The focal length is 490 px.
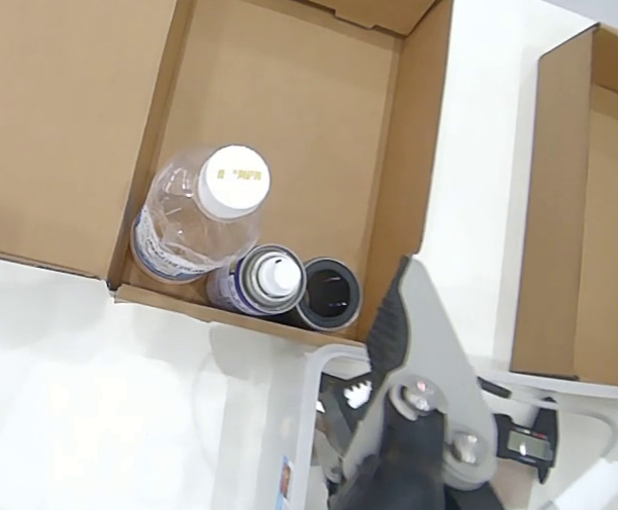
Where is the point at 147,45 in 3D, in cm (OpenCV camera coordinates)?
(-11.1, -15.0, 32.5)

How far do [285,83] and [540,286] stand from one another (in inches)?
11.20

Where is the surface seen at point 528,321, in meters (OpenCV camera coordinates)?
(0.189, 0.058, 0.486)

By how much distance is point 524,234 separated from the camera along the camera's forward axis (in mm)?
516

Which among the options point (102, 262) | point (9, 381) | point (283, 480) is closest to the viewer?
point (102, 262)

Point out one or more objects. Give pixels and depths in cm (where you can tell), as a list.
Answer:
- clear bottle [208,208]
- spray can [267,280]: 30.3 cm
- black tube [329,301]: 35.1 cm

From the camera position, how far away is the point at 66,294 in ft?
1.115

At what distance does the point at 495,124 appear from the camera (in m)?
0.521

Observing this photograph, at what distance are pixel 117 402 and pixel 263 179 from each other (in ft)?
0.761

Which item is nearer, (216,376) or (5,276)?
(5,276)

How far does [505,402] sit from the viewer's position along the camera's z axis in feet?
1.573

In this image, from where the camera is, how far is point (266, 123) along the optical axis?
0.421 m

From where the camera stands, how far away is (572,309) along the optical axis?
17.42 inches

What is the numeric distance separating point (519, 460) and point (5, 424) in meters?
0.420

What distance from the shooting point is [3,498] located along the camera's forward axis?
0.306 metres

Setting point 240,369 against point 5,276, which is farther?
point 240,369

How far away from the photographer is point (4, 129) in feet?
0.955

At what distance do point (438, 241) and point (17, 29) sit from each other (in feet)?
1.296
